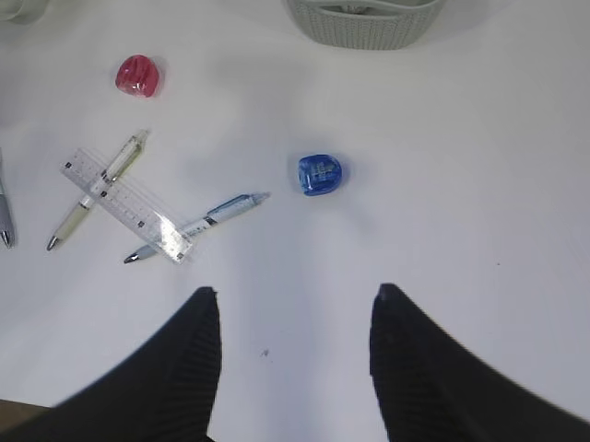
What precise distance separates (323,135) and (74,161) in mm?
255

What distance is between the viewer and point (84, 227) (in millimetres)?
453

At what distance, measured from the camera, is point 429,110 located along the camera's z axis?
0.440 metres

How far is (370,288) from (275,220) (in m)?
0.109

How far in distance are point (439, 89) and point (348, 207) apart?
14.6cm

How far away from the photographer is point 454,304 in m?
0.403

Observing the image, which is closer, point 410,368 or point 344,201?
point 410,368

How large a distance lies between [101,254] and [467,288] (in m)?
0.347

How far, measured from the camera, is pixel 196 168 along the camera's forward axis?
17.83 inches

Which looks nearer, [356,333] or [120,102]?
[356,333]

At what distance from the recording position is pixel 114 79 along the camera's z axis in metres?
0.481

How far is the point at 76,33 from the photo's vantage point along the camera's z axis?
1.628 ft

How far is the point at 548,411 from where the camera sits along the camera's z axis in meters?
0.066

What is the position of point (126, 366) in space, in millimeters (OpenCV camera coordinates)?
(-30, 29, 81)

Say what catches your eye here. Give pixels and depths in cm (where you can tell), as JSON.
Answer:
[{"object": "blue pencil sharpener", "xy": [318, 174], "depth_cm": 42.1}, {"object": "transparent ruler", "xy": [125, 203]}, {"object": "red pencil sharpener", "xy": [137, 74], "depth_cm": 46.1}]

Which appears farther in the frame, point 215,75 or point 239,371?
point 215,75

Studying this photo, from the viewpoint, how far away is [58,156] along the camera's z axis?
1.543ft

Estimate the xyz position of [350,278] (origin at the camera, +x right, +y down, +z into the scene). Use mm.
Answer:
(50, 69, 417)
